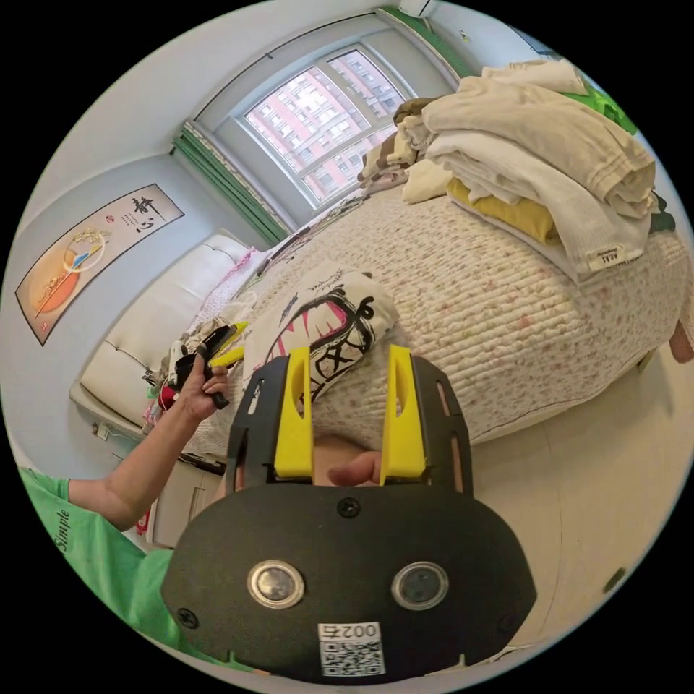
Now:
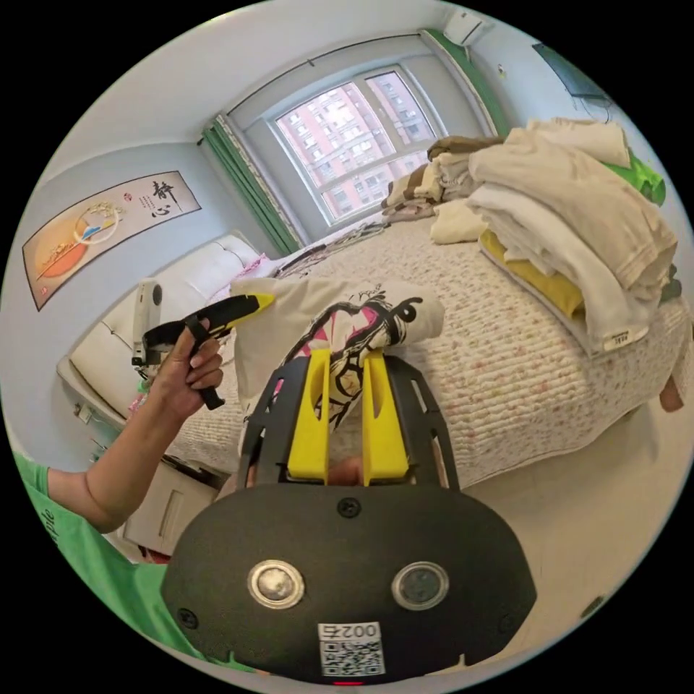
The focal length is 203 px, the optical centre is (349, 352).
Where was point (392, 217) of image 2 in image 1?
[371, 188]
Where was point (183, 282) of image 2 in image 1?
[178, 288]
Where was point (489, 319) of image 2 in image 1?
[456, 260]
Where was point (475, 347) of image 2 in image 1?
[441, 289]
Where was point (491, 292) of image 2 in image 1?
[458, 235]
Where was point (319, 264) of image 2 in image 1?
[304, 247]
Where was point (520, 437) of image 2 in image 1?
[510, 385]
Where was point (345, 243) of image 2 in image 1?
[327, 222]
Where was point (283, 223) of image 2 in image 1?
[267, 214]
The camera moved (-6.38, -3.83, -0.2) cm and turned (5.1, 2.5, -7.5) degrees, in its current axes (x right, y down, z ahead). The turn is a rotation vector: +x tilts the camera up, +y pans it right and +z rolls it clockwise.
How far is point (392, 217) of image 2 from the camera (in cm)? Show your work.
Match in image 1: (371, 188)
Lens distortion: too large to triangulate
Depth by eye ≈ 107.8 cm
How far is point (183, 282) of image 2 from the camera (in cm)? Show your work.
Match in image 1: (178, 288)
Lens distortion: too large to triangulate
Depth by eye ≈ 139.5 cm
